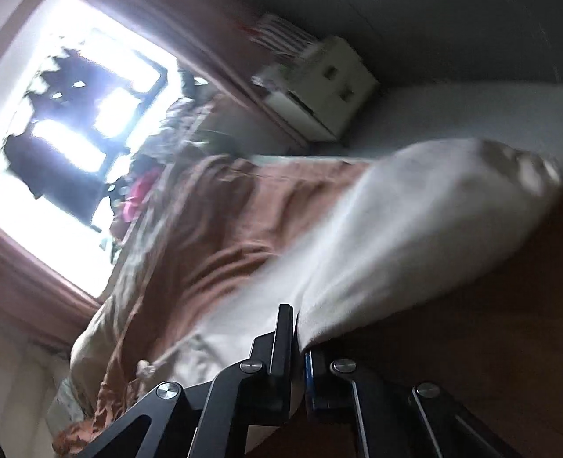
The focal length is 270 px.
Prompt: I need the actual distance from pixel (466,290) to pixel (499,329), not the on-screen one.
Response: 1.2 inches

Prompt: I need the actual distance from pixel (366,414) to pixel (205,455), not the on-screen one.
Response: 1.6 inches

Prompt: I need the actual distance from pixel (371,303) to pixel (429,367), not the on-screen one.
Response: 2.6 inches

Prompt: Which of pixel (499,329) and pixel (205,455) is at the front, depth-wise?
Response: Pixel (205,455)

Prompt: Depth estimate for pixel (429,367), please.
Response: 4.8 inches

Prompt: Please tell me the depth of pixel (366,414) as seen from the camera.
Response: 2.3 inches

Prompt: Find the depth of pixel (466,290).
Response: 5.2 inches

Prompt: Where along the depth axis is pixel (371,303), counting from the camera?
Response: 4.1 inches

